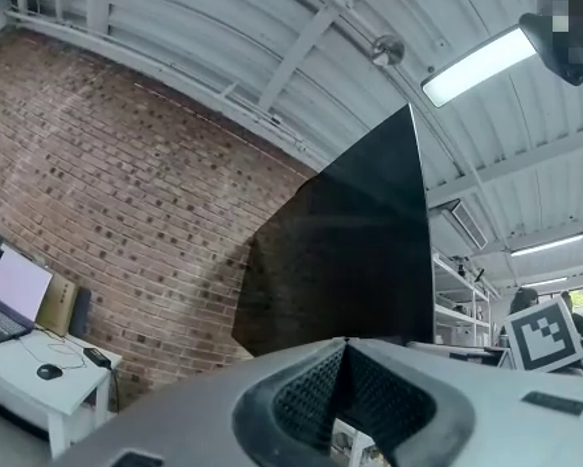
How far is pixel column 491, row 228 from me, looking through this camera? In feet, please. Close to 6.6 ft.
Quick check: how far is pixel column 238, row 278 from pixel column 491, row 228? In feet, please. I get 11.0 ft.
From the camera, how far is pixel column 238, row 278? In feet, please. Its depth is about 4.3 ft.
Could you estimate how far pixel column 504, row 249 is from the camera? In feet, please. Close to 6.3 ft.
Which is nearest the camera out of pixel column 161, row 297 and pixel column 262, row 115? Pretty sure it's pixel column 161, row 297.
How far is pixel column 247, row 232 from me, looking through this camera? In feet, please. The depth is 4.6 ft.
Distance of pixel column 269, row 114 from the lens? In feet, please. About 5.4 ft.
